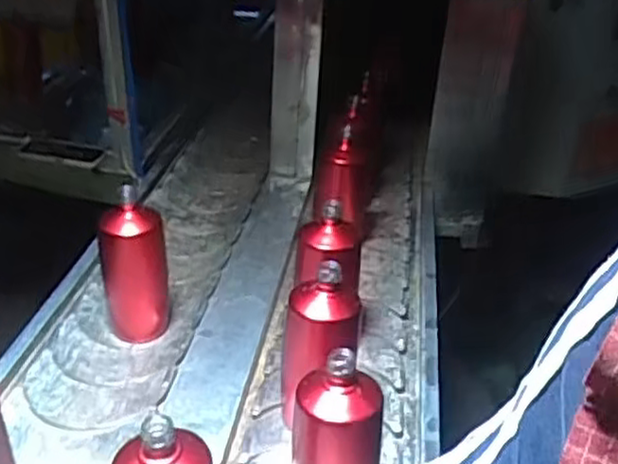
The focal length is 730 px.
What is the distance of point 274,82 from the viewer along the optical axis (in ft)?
4.70

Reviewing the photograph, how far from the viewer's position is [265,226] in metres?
1.23

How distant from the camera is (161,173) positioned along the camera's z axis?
1.40 metres

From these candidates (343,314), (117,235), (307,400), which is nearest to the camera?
(307,400)

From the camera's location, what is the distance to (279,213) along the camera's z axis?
4.200 feet

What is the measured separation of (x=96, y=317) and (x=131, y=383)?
15.4 centimetres

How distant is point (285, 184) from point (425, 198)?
0.863 ft

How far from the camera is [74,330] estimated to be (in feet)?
3.22

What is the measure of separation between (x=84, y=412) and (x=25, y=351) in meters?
0.15

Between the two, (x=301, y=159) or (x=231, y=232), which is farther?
(x=301, y=159)

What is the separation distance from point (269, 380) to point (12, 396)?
12.06 inches

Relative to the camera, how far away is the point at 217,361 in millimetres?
925

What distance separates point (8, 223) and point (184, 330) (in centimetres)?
93.9

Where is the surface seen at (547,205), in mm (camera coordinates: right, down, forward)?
(537, -61, 1649)

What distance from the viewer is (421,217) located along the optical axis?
1.33m

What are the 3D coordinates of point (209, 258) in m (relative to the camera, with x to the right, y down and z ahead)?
(-0.157, 0.041, 1.159)

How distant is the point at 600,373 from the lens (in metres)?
0.19

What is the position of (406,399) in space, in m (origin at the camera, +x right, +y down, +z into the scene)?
(0.119, 0.204, 0.896)

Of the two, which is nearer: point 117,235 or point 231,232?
point 117,235

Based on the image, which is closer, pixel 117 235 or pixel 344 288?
pixel 344 288

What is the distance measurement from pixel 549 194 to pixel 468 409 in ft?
1.76

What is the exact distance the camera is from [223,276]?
1.09m

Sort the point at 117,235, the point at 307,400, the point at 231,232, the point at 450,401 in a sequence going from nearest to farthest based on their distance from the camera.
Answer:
the point at 307,400, the point at 117,235, the point at 231,232, the point at 450,401
